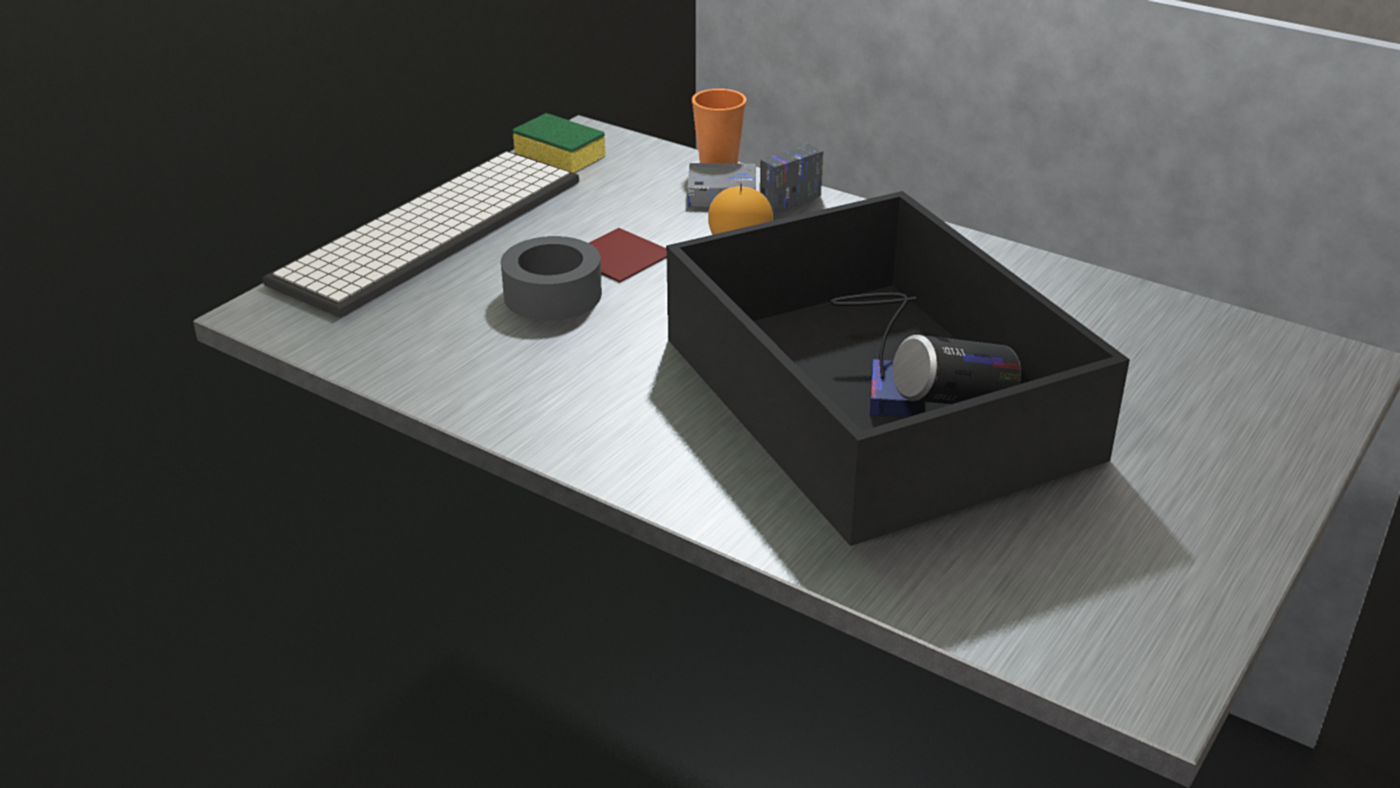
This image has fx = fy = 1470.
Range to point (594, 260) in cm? 171
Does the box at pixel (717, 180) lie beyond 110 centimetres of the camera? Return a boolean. True
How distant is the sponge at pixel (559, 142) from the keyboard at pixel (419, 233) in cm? 28
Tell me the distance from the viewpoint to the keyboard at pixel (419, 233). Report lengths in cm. 183
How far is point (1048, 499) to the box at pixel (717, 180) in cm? 71
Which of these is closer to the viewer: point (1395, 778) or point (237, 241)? point (1395, 778)
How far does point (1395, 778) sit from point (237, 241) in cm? 287
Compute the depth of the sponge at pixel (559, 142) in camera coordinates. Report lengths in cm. 201
